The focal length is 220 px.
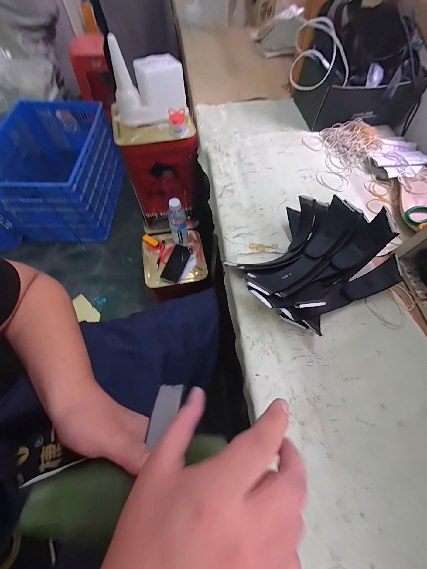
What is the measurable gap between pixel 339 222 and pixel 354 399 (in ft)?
1.016

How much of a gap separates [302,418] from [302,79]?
86.3cm

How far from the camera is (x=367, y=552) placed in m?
0.283

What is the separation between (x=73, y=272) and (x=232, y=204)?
122.0 cm

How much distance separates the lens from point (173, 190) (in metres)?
0.846

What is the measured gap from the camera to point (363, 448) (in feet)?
1.093

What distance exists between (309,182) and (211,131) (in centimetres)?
32.7

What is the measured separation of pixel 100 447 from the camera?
0.629 feet

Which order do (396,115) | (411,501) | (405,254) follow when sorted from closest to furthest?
(411,501), (405,254), (396,115)

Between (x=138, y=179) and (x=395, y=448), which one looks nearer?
(x=395, y=448)

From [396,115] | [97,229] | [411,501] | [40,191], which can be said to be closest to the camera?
[411,501]

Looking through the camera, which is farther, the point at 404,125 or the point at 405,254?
the point at 404,125

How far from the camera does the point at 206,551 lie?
12.3 cm

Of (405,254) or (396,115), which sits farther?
(396,115)

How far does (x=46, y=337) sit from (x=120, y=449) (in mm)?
178

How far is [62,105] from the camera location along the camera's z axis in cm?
147.1

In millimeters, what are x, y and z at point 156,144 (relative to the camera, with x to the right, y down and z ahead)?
(-169, -417, 658)

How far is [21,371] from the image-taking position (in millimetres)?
258

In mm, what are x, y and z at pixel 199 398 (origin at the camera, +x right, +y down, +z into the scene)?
(-13, 101, 196)

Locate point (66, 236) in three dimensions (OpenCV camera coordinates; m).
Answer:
(-0.918, -0.298, 1.376)

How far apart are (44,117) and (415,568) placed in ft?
8.170

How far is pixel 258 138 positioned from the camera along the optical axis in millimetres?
664

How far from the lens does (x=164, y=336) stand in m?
0.468
